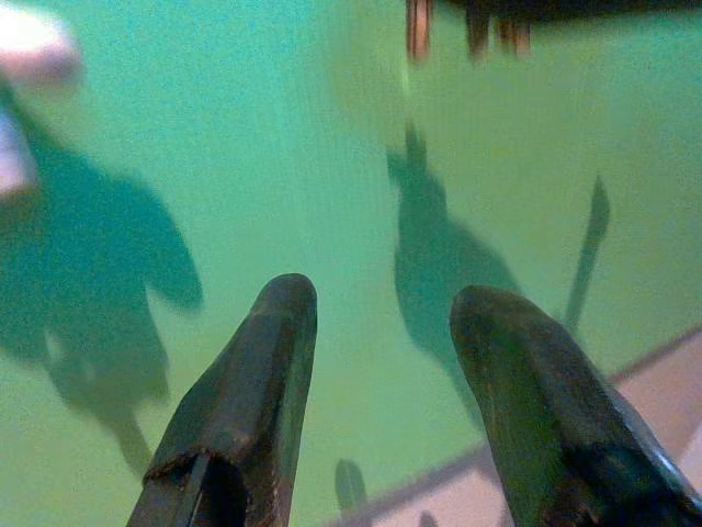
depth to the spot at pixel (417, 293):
0.181 metres
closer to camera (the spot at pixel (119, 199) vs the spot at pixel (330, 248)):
the spot at pixel (119, 199)
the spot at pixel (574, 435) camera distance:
0.059 metres
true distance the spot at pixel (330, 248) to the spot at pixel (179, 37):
0.076 metres
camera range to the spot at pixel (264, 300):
0.087 metres
